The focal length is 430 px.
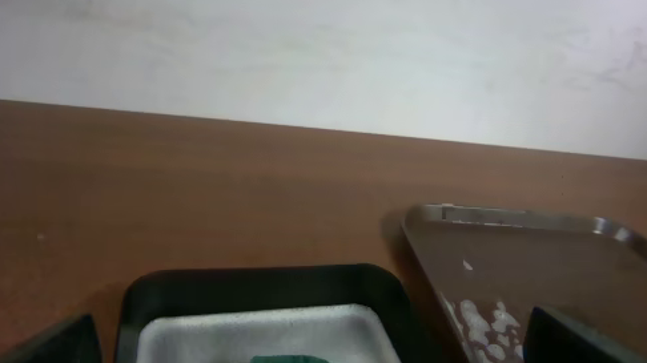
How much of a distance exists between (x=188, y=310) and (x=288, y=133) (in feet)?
1.088

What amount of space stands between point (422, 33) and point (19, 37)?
0.498 m

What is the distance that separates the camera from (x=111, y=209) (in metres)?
0.371

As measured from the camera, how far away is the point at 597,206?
581 mm

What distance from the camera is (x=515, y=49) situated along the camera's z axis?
24.90 inches

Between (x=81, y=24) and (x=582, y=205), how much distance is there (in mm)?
665

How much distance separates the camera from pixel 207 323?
28.7cm

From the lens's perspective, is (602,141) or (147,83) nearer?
(147,83)

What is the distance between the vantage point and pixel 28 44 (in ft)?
1.615

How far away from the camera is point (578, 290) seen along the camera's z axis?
0.399 meters

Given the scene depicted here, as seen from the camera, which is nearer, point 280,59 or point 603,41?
point 280,59

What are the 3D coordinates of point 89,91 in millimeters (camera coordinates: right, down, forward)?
(-293, -113, 533)

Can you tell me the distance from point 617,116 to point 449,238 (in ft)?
1.684

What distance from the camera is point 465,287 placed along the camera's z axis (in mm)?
371

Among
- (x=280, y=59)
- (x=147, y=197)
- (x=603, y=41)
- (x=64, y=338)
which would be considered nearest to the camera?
(x=64, y=338)

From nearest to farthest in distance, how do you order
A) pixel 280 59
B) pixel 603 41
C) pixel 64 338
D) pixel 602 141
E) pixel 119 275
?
pixel 64 338 < pixel 119 275 < pixel 280 59 < pixel 603 41 < pixel 602 141

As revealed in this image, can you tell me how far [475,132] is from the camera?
27.39 inches

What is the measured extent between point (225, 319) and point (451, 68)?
1.613 feet

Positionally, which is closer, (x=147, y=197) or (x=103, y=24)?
(x=147, y=197)

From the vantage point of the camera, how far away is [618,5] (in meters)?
0.631

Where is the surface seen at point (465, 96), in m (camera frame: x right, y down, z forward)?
(0.215, -0.129, 0.657)

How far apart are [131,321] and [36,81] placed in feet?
1.310

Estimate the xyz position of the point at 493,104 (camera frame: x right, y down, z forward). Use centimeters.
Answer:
(26.4, -12.0, 67.5)
